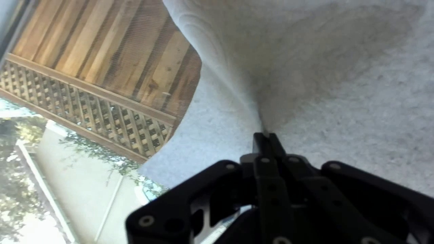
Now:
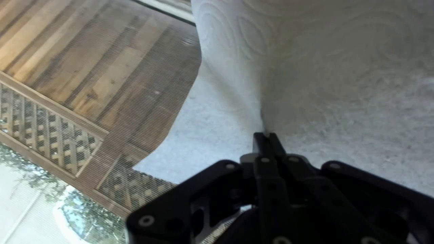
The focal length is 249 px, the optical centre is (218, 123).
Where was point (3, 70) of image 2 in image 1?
[75, 76]
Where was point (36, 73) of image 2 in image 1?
[102, 73]
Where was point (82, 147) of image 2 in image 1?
[156, 134]
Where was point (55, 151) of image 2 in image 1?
[134, 141]
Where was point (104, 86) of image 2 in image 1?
[162, 75]
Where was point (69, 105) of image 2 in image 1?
[136, 97]
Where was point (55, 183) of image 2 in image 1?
[140, 169]
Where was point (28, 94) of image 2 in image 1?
[100, 93]
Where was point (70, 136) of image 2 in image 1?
[143, 126]
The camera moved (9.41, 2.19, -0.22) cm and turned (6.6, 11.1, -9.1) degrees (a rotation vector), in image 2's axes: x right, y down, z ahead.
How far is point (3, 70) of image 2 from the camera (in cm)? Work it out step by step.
Same point in image 1: (75, 76)
Lens distortion: small
Corrected for the turn = (75, 76) rotated by (-6.6, -11.1, 9.1) degrees = (15, 72)
Disparity in x = 15 − 3 = 12 px
Pixels from centre = 15 − 218 = -203 px
Depth = (focal length × move right − pixels from centre × move ahead) / disparity = (249 × 9.41 − (-203) × (-0.22)) / 12 = (2343.09 − 44.66) / 12 = 2298.43 / 12 = 191.5 cm
